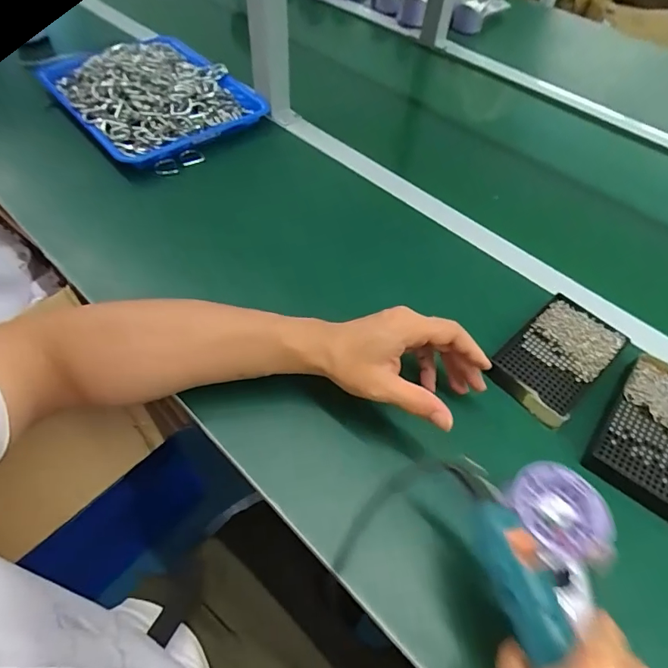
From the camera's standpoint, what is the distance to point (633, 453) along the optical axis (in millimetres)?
408

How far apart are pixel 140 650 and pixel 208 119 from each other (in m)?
0.654

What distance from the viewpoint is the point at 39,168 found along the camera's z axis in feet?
2.648

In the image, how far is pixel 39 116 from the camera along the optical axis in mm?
756

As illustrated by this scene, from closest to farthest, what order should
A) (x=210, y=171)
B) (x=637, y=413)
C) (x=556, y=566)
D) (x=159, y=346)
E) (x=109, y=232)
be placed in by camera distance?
(x=556, y=566) → (x=159, y=346) → (x=637, y=413) → (x=210, y=171) → (x=109, y=232)

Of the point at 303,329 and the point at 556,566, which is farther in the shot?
the point at 303,329

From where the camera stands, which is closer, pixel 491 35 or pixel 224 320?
pixel 224 320

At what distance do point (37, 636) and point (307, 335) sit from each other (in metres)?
0.288

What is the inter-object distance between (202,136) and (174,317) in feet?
1.232

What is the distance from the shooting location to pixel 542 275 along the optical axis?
59.6 cm

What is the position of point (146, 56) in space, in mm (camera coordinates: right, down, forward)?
(-298, -441, 707)

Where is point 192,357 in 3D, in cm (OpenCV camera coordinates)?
(-12.4, 2.0, 39.2)

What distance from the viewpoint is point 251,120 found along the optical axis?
70.7 cm

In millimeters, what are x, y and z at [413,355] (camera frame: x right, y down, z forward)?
(79, 22, 445)

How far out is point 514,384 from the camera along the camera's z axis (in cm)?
44.2

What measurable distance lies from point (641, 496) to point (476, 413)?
0.498 feet

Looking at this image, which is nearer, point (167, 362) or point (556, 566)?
point (556, 566)

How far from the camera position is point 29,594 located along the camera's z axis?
323 millimetres

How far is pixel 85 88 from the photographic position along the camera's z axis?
68.4cm

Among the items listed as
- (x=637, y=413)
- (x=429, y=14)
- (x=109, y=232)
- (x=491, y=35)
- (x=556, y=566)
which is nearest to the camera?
(x=556, y=566)

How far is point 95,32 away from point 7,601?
3.337 ft

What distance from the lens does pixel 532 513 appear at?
0.342m

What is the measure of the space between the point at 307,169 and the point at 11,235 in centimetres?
44.8
